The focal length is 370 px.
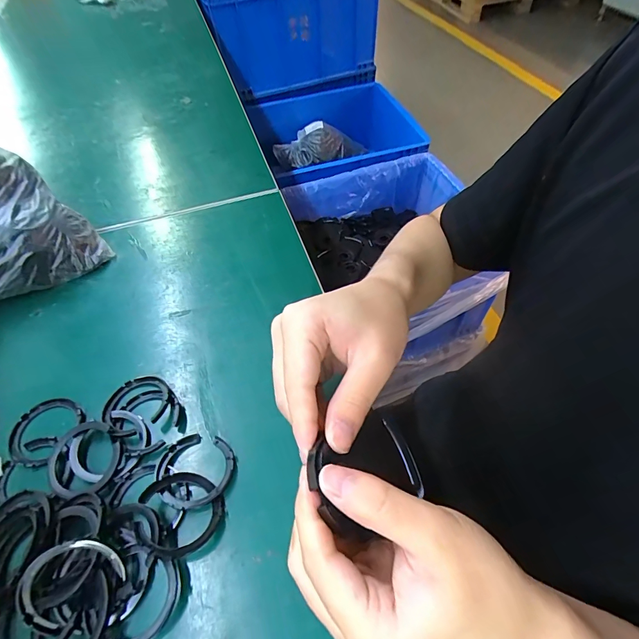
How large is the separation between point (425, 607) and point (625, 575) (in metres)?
0.16

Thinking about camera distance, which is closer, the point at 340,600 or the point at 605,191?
the point at 340,600

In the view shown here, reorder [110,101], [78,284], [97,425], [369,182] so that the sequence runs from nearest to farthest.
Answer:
[97,425] < [78,284] < [110,101] < [369,182]

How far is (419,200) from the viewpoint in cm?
101.1

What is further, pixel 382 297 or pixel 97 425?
pixel 97 425

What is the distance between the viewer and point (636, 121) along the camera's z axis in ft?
0.69

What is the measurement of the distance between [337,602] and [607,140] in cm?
28.6

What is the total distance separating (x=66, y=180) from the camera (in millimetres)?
450

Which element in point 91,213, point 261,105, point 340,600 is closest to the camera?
point 340,600

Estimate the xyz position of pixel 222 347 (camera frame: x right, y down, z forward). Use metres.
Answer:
(-0.083, 0.024, 0.312)

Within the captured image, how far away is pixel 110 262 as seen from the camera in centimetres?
37.6

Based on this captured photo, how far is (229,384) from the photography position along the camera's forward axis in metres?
0.29

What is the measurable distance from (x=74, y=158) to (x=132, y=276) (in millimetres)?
244

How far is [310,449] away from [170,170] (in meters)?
0.41

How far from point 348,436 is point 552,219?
20.2cm

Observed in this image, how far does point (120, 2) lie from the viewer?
2.708 feet

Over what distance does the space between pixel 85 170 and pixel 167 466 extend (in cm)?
40.2

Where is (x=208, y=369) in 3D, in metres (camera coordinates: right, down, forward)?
(-0.090, 0.041, 0.298)

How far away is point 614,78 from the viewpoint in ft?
0.74

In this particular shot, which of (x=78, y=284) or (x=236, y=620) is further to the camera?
(x=78, y=284)

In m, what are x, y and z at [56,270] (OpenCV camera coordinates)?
(-0.246, -0.044, 0.348)

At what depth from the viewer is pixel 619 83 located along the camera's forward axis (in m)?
0.22

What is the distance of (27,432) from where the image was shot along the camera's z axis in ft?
0.88
